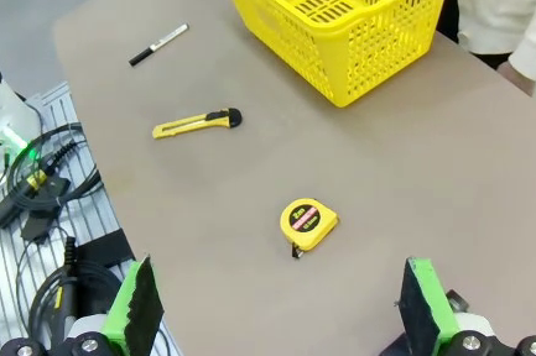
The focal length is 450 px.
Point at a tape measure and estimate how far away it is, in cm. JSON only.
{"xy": [308, 220], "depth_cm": 53.3}
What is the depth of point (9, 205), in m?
0.816
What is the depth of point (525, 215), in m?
0.494
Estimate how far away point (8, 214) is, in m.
0.813
